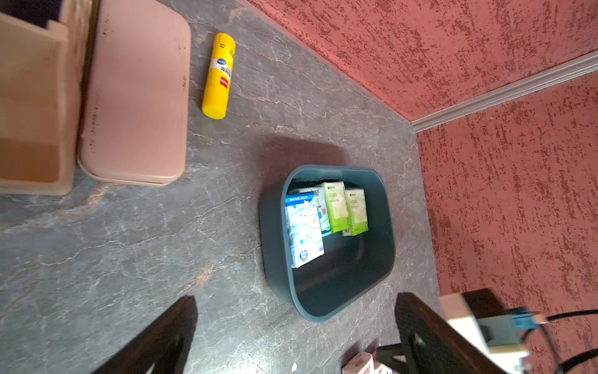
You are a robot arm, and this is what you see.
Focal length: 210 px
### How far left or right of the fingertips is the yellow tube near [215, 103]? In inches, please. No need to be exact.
4in left or so.

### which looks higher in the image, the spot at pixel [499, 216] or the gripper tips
The spot at pixel [499, 216] is higher in the image.

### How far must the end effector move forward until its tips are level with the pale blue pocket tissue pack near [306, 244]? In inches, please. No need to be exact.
5in ahead.

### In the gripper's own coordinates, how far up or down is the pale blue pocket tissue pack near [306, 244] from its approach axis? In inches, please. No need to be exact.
The gripper should go 3in down.

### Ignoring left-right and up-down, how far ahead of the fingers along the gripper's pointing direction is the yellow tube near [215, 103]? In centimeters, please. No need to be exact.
Close to 18cm.

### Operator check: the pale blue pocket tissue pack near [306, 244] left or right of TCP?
From what I can see, right.

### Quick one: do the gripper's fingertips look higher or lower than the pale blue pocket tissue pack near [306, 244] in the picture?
The gripper's fingertips are lower in the picture.

